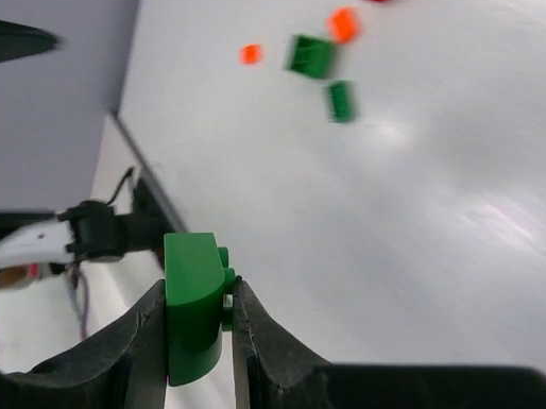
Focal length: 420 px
Could you tell me the width of the green lego brick at (311, 55) (cm)? Roughly is fine.
=> Something like 4 centimetres.
Checking: how far is the green lego brick at (311, 55) from my camera right now (cm)? Roughly is fine.
=> About 36 centimetres.
